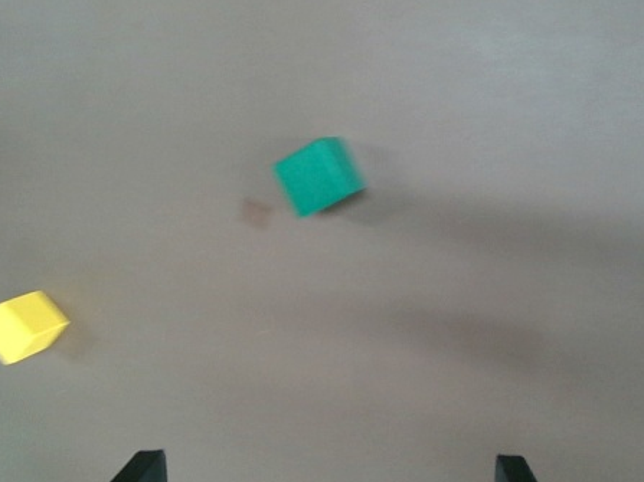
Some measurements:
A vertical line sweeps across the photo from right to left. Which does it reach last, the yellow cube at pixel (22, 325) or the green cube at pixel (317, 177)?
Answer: the yellow cube
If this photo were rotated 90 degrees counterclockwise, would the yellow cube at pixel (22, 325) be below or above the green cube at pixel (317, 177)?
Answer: below
